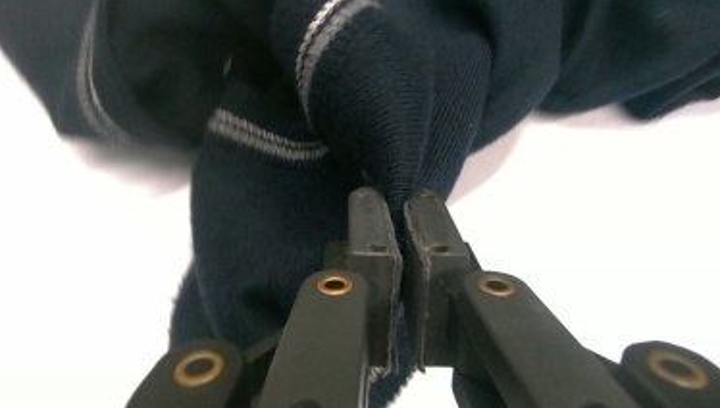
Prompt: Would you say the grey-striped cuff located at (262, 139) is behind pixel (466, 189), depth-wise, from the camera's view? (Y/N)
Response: N

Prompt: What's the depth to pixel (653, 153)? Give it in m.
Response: 0.245 meters

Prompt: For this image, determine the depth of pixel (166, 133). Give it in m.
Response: 0.183 meters

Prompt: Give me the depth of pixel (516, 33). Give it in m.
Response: 0.172 meters

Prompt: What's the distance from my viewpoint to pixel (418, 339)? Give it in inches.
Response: 3.3 inches

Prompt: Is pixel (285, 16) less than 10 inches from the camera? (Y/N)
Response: Y

